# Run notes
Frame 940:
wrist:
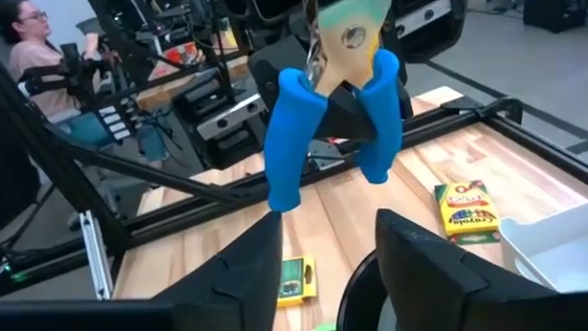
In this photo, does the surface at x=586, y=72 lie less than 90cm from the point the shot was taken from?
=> no
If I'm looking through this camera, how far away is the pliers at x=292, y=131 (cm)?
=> about 12.6cm
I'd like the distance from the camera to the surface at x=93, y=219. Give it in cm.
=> about 57.5cm
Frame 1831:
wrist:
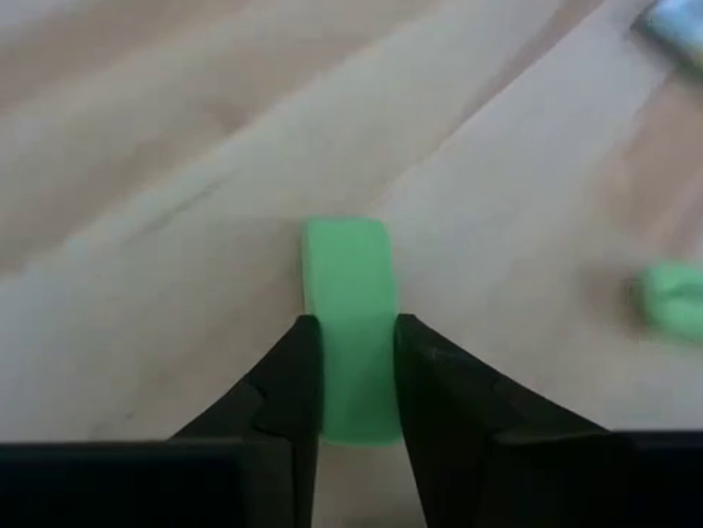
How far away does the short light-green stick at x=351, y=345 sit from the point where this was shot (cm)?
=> about 10.7cm
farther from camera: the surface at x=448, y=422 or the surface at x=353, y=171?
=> the surface at x=353, y=171
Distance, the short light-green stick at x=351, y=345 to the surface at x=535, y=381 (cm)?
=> about 5.7cm
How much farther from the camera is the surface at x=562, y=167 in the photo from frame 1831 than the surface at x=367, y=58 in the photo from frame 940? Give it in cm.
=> 5.4cm
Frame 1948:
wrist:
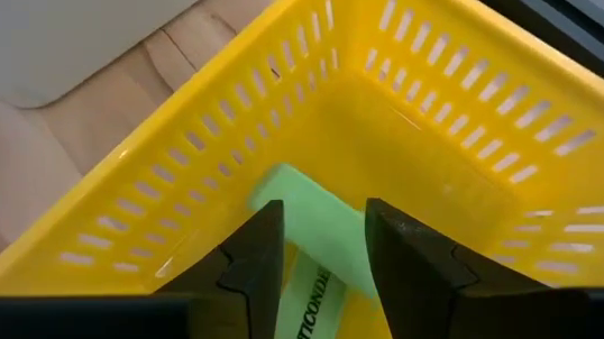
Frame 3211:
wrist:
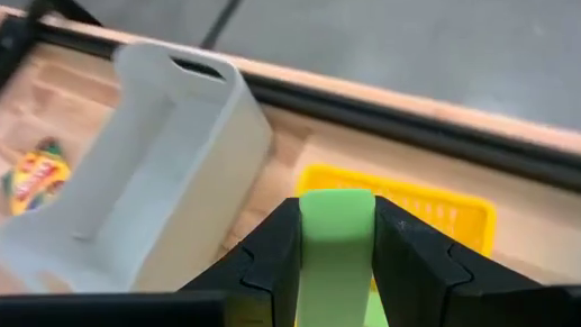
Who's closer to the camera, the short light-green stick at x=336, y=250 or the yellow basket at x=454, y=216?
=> the short light-green stick
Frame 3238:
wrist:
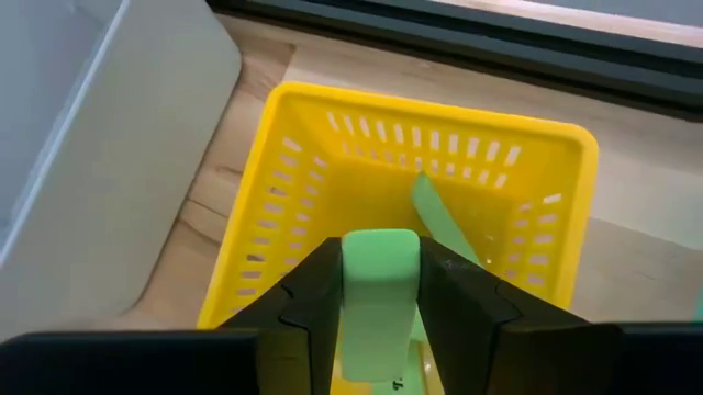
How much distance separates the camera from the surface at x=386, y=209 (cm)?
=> about 17.1cm
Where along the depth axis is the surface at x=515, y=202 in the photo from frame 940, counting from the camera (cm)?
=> about 46.5cm
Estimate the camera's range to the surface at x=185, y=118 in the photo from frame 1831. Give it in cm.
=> about 14.2cm
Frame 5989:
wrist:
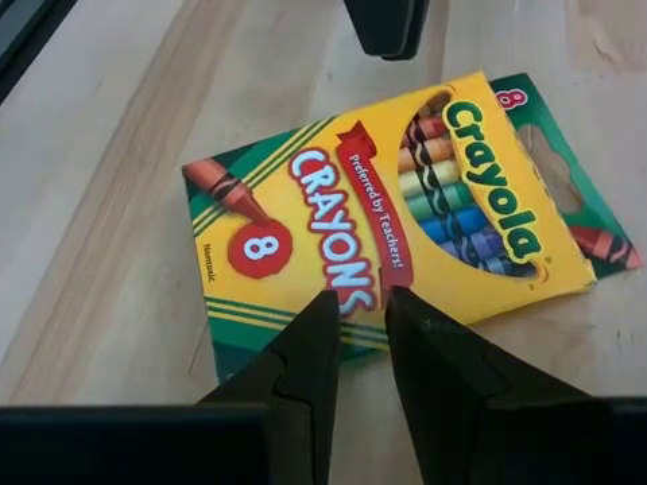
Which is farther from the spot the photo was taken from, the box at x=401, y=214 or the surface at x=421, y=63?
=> the surface at x=421, y=63
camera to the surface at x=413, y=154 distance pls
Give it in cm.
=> about 11.1cm
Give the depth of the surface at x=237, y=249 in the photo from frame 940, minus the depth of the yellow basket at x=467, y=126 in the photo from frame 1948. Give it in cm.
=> -5.4cm
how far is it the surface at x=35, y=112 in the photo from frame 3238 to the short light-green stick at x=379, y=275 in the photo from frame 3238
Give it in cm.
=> about 25.9cm
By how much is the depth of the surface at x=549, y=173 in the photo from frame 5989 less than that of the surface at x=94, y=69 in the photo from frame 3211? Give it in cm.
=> 33.9cm
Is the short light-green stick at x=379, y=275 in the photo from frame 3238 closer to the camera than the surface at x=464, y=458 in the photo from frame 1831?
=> no
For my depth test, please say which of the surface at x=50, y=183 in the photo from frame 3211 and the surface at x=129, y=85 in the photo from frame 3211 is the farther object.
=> the surface at x=50, y=183 in the photo from frame 3211
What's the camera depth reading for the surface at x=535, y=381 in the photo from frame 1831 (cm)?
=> about 13.2cm
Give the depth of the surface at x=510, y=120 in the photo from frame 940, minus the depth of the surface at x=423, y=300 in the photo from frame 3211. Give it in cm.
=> 52.6cm
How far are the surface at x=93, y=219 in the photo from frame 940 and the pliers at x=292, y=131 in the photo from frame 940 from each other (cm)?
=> about 56.9cm
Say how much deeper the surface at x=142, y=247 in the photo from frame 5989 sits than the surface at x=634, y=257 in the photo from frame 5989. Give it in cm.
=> about 2.4cm
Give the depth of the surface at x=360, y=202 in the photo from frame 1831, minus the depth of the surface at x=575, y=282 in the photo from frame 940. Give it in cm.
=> -21.0cm
